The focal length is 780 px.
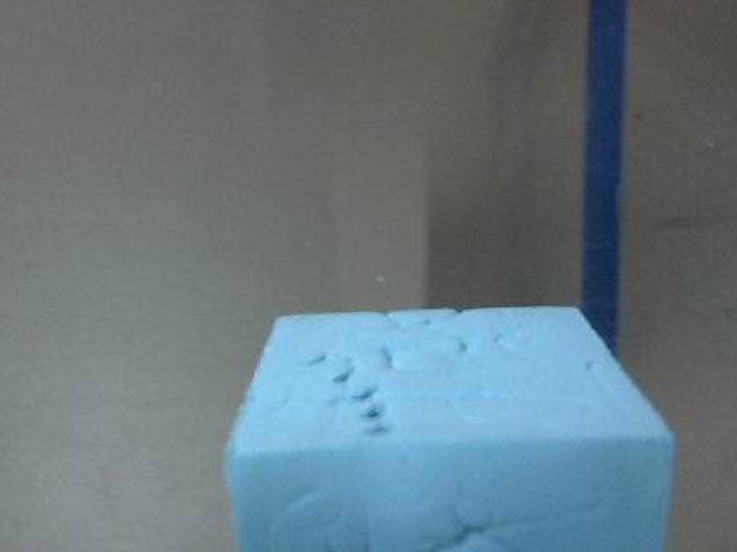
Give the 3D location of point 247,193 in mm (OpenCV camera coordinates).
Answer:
(-35, -24, 224)

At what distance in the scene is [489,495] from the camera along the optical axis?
10.8cm

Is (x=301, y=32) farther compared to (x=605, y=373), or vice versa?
(x=301, y=32)

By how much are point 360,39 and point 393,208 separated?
1.88 inches

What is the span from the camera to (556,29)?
21.1cm

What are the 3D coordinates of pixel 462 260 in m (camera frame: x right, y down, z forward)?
(0.027, -0.004, 0.222)

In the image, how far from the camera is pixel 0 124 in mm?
227

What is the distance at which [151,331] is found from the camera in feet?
0.763

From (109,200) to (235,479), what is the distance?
0.142m

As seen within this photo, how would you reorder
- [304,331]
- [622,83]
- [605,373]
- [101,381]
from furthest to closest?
[101,381], [622,83], [304,331], [605,373]

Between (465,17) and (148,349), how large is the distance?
13.2 cm

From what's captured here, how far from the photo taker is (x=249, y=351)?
23.1cm

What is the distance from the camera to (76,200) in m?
0.229

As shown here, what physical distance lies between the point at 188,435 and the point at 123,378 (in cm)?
2.6

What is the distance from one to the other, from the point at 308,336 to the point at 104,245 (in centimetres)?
10.7

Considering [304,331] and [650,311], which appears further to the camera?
[650,311]

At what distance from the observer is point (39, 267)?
0.762 ft

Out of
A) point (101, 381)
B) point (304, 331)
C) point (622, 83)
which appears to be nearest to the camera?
point (304, 331)

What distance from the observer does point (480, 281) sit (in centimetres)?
22.2

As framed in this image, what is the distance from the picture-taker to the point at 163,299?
9.09 inches

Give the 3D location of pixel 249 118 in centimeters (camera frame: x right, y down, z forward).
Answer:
(-3.4, -4.5, 22.1)

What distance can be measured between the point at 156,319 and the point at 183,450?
41 millimetres

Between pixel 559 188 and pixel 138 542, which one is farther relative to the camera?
pixel 138 542
